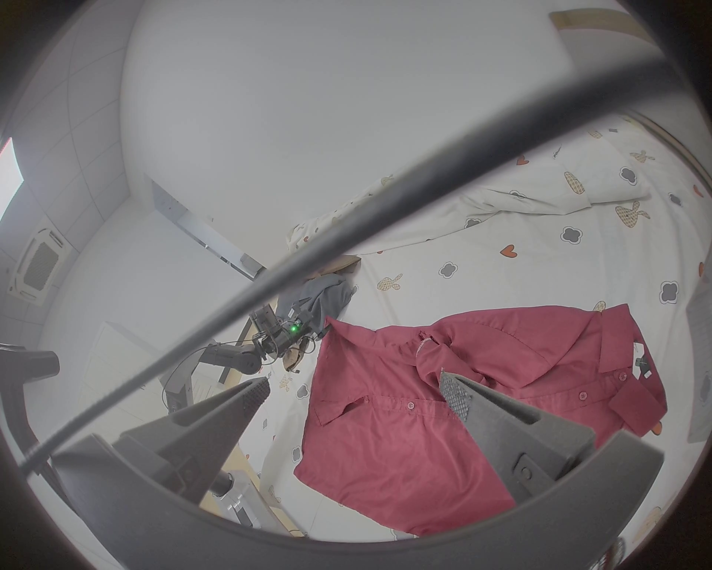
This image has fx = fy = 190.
Prompt: Estimate, in the real 3D scene, the distance from pixel 196,199 to pixel 277,154.
Response: 132.1 cm.

Prompt: Tell me the distance from the viewpoint to pixel 273,159.
Response: 105.6 cm.

Prompt: Now find how far pixel 282,119 is from pixel 207,279.
Response: 331.1 cm.

Prompt: between pixel 277,154 and pixel 509,238 which is further from camera
Response: Pixel 277,154.

Prompt: Depth to pixel 207,279, please.
Response: 303.6 cm.

Prompt: How far does pixel 491,245 lie from the point of view of this shot?
Response: 37.7 cm.

Prompt: Give me the range from the camera to pixel 282,119.
Response: 82.6 cm.

Prompt: Depth of pixel 196,199 from the viewer?
Response: 157.2 cm.

